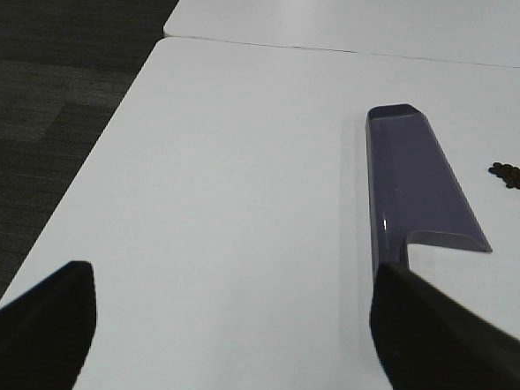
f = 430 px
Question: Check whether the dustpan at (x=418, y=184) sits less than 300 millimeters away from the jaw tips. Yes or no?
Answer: No.

